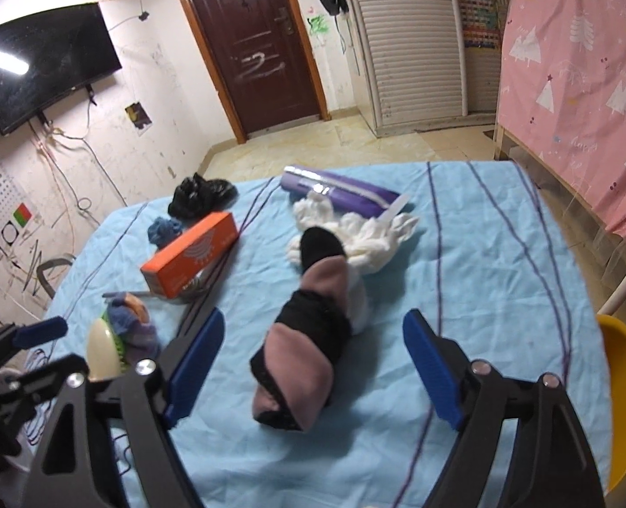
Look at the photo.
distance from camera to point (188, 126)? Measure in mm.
2025 mm

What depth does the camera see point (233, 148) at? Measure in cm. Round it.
238 cm

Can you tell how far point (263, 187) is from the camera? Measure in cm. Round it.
27 cm

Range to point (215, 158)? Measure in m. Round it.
2.34 m

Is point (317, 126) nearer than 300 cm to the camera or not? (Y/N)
Y

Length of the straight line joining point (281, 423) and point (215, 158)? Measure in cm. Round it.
261 cm

